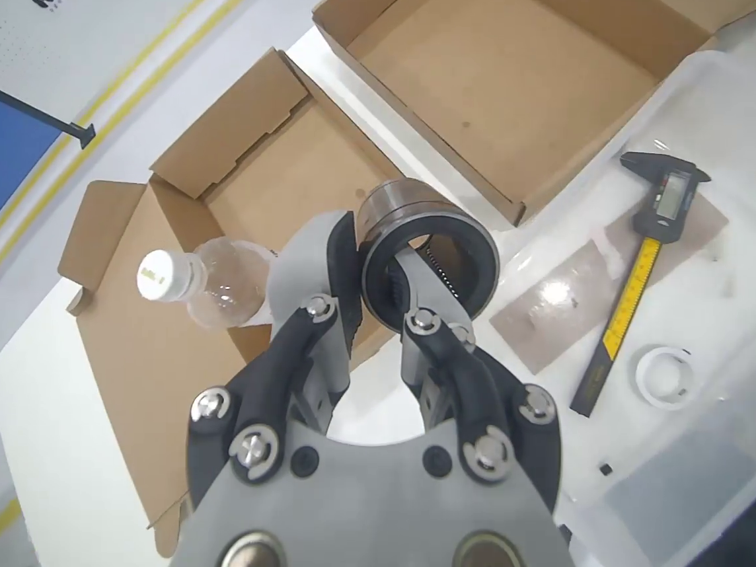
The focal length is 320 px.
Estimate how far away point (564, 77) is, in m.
0.314
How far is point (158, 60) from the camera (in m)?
1.879
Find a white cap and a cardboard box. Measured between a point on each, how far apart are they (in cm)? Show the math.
White cap: at (167, 275), depth ≈ 17.7 cm
Cardboard box: at (523, 19), depth ≈ 34.1 cm
Difference across the image ≈ 39.0 cm
Depth difference = 34.1 - 17.7 = 16.4 cm
Distance = √(difference across the image² + depth difference²) = √(39.0² + 16.4²) = 42.3 cm
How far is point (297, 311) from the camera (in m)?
0.096
